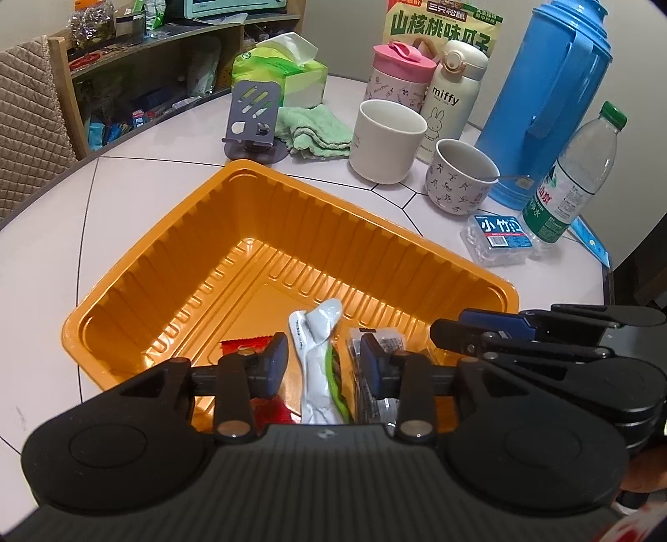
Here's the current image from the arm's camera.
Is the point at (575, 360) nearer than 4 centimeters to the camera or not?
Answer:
Nope.
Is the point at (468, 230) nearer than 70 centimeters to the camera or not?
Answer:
Yep.
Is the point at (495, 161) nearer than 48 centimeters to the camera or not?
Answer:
Yep.
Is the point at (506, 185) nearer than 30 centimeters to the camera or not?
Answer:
Nope.
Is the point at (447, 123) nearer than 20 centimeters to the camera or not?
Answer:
Nope.
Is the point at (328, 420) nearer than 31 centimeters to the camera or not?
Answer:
Yep.
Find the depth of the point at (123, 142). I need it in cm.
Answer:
37.3
